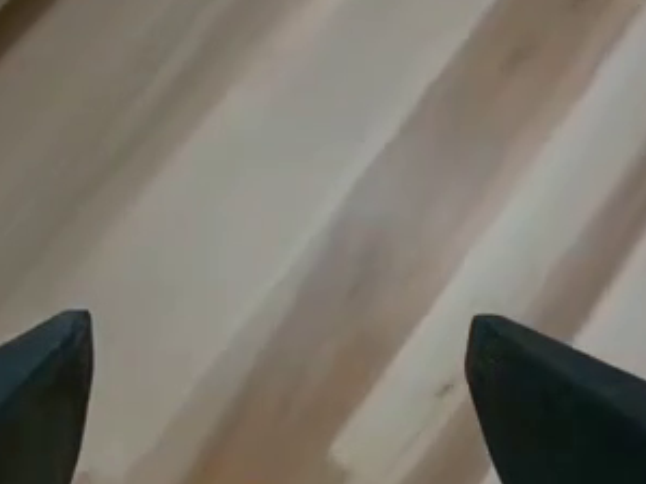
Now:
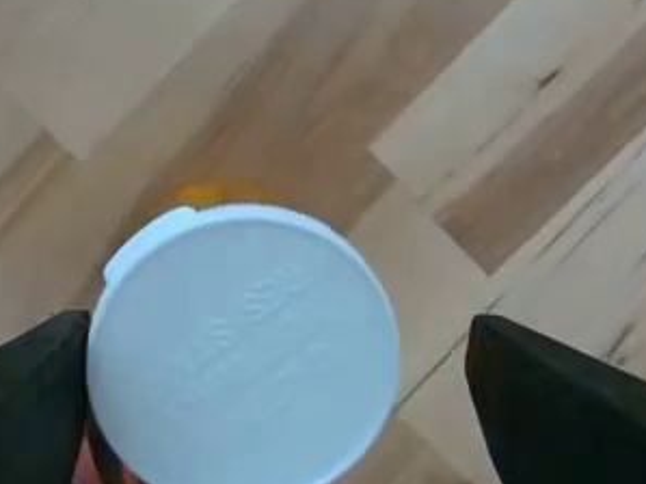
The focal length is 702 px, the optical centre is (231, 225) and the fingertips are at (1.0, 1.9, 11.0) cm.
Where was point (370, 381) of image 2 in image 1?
out of view
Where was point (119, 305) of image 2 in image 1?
out of view
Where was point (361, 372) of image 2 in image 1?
out of view
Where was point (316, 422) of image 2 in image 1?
out of view
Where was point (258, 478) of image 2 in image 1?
out of view
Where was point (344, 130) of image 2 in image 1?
[308, 439]
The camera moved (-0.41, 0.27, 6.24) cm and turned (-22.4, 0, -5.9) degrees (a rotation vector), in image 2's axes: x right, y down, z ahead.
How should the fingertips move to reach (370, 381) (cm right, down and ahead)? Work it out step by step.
In image 1: out of view, so can't triangulate
Depth ~ 9.5 cm
Right of the camera = (x - centre x) * depth / focal length = (370 - 231) * 9.5 / 702 = 1.9 cm
Down from the camera = (y - centre y) * depth / focal length = (381 - 225) * 9.5 / 702 = 2.1 cm
Offset = (right, down, depth) - fingertips = (1.9, 2.1, 9.5) - (1.0, 1.9, 11.0) = (0.9, 0.2, -1.5) cm
Between the fingers? yes
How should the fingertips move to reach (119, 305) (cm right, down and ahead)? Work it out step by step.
In image 1: out of view, so can't triangulate
Depth ~ 9.2 cm
Right of the camera = (x - centre x) * depth / focal length = (119 - 231) * 9.2 / 702 = -1.5 cm
Down from the camera = (y - centre y) * depth / focal length = (305 - 225) * 9.2 / 702 = 1.0 cm
Offset = (right, down, depth) - fingertips = (-1.5, 1.0, 9.2) - (1.0, 1.9, 11.0) = (-2.5, -0.9, -1.8) cm
Between the fingers? maybe
